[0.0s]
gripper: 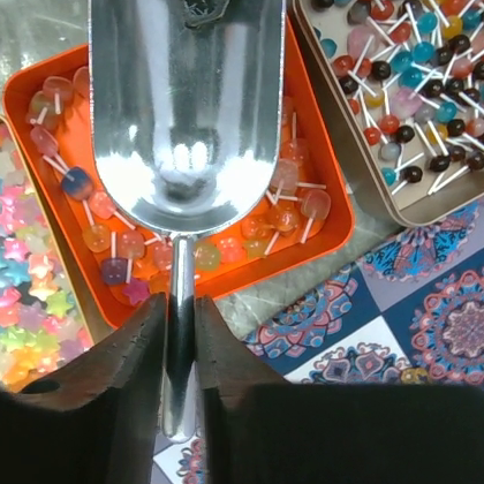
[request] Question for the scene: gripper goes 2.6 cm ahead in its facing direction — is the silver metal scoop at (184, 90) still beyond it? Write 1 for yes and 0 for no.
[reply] 1
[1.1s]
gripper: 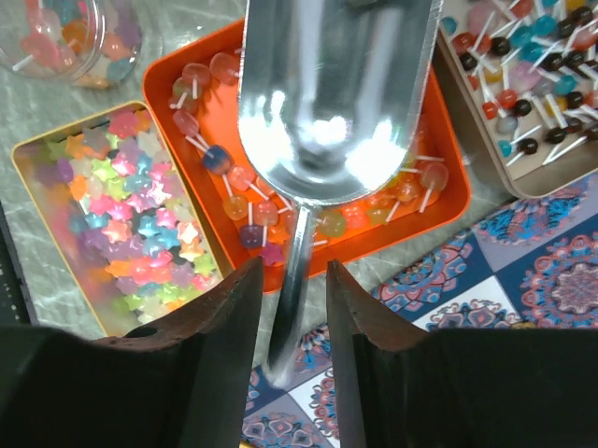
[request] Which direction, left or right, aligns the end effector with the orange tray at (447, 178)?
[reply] The orange tray at (447, 178)? right.
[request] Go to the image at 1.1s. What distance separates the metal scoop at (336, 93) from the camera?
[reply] I'd say 12.7 cm.
